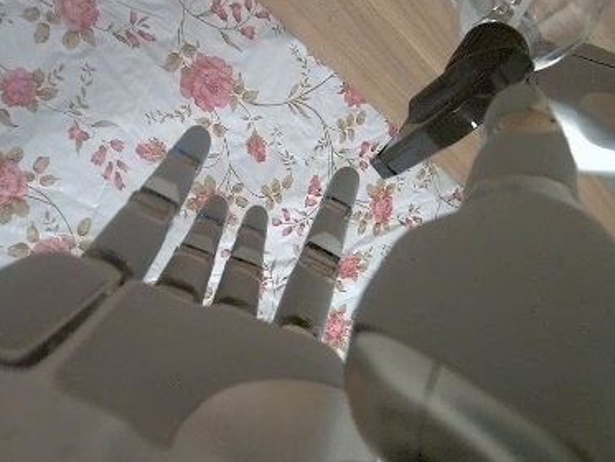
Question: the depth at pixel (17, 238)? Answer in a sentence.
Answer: From the lens, pixel (17, 238) is about 460 mm away.

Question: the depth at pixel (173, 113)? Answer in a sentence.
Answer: From the lens, pixel (173, 113) is about 532 mm away.

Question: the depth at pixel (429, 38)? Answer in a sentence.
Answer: From the lens, pixel (429, 38) is about 478 mm away.

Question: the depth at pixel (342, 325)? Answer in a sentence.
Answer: From the lens, pixel (342, 325) is about 728 mm away.

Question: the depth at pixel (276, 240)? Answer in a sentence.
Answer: From the lens, pixel (276, 240) is about 644 mm away.

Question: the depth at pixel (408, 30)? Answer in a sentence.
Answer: From the lens, pixel (408, 30) is about 481 mm away.

